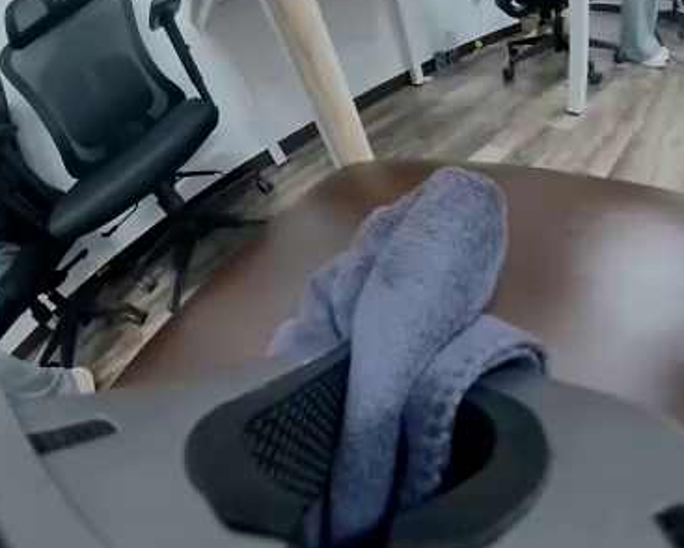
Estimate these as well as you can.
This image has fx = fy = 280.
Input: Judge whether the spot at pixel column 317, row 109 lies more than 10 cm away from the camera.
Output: Yep.
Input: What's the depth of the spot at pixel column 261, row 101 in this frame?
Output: 108.7 cm, roughly.
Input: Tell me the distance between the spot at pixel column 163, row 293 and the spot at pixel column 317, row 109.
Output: 104.1 cm or so.
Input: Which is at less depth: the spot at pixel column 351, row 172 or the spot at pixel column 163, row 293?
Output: the spot at pixel column 351, row 172
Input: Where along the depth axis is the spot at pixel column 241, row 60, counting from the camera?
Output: It's 93.3 cm away.
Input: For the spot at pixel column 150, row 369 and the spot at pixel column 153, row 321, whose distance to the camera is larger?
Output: The spot at pixel column 153, row 321 is the farther one.
